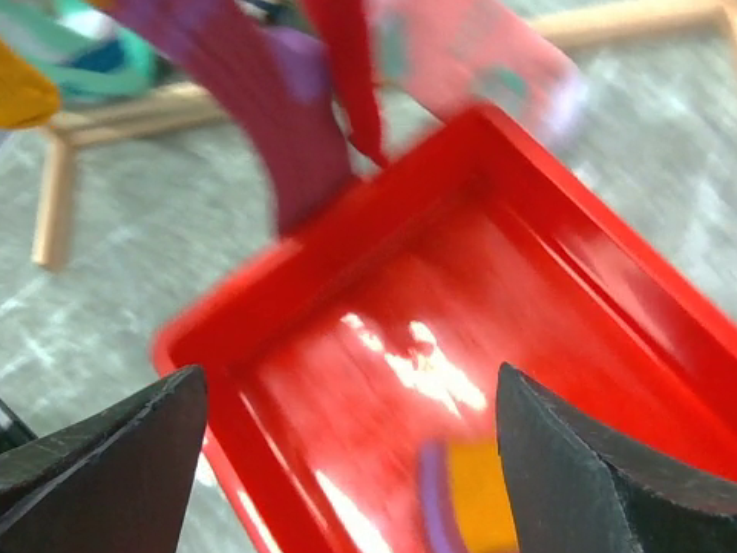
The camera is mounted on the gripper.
<question>Estimate depth: the spot at (x=463, y=83). Use inches.</question>
<answer>18.3</answer>
<question>I'd like to know the distance between the spot at (x=653, y=517) and the spot at (x=521, y=71). Use inches.</question>
<answer>18.2</answer>
<question>For the log: distance between the spot at (x=521, y=204) and the spot at (x=201, y=328) in inches?</question>
<answer>9.7</answer>
<question>Depth estimate for the spot at (x=201, y=328), please. Use inches.</question>
<answer>16.3</answer>
<question>how far away is the spot at (x=192, y=449) from the camera in this shot
Use inches.</question>
<answer>5.3</answer>
<question>Which is closer to where the photo was taken from, the spot at (x=653, y=517) or the spot at (x=521, y=71)?</question>
<answer>spot at (x=653, y=517)</answer>
<question>In this picture, how far from the camera is the spot at (x=521, y=204) in inches?</question>
<answer>17.5</answer>
<question>What's the depth to the spot at (x=575, y=310) in inches?</question>
<answer>16.9</answer>
